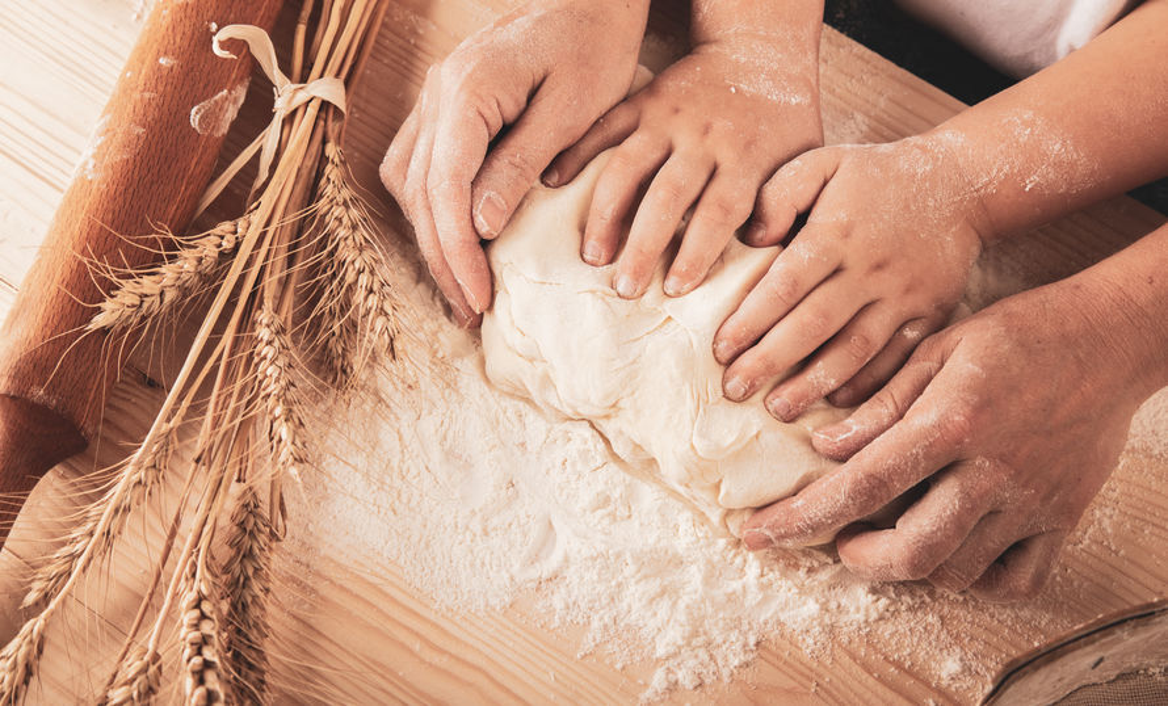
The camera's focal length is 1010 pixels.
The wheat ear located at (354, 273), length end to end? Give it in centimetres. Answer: 9.1
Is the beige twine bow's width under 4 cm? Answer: no
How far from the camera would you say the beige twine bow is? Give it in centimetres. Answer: 41.4
